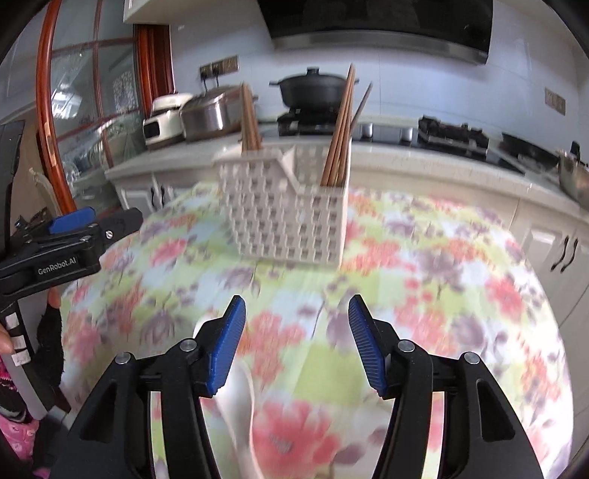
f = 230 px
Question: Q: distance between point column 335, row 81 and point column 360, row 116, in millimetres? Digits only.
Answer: 361

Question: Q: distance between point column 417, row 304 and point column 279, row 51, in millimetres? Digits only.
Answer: 1144

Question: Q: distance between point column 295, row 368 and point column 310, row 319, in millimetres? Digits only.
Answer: 59

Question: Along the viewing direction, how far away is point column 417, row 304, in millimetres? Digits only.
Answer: 229

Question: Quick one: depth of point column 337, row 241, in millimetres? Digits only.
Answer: 260

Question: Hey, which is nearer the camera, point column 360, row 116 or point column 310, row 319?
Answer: point column 310, row 319

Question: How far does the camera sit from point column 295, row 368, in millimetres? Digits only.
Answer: 186

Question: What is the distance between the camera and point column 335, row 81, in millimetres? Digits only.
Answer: 576

